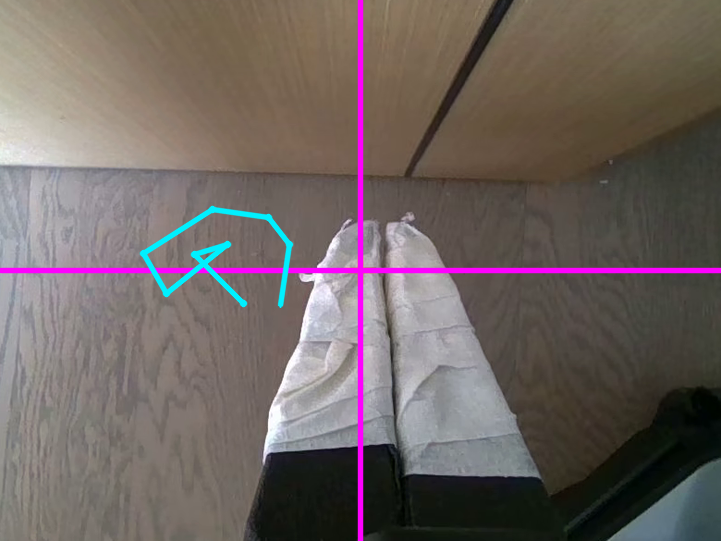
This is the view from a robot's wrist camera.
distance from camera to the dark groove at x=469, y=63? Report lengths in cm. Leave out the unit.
30.1
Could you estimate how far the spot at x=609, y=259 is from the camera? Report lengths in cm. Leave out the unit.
62.9
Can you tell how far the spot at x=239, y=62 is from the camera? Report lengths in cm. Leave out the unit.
30.3
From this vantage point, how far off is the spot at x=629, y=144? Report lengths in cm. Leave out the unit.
45.9
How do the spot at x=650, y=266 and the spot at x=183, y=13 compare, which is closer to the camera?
spot at x=183, y=13
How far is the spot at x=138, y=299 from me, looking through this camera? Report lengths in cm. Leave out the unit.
60.9
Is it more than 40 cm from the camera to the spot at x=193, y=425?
Yes
